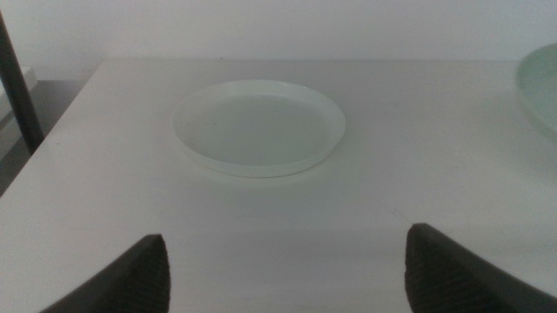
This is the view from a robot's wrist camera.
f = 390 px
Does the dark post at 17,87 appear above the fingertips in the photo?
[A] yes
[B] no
[A]
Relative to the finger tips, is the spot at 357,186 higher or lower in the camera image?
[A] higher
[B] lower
[A]
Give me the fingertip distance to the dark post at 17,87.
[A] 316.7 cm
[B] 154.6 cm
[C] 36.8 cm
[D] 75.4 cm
[C]
